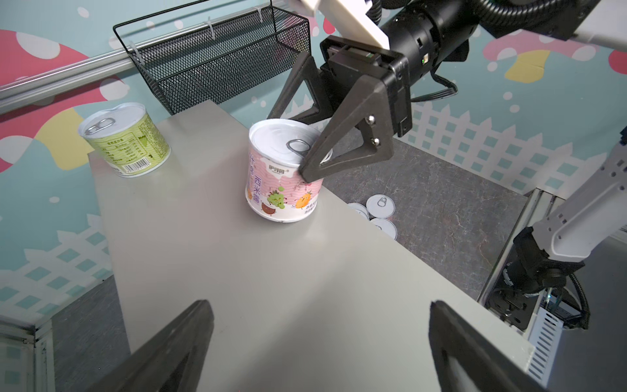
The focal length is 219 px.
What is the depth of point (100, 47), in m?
0.437
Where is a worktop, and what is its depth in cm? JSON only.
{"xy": [271, 288], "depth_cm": 18.5}
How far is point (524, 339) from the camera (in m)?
0.146
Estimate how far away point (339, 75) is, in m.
0.194
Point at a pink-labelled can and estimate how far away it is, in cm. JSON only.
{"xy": [284, 177], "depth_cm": 17.6}
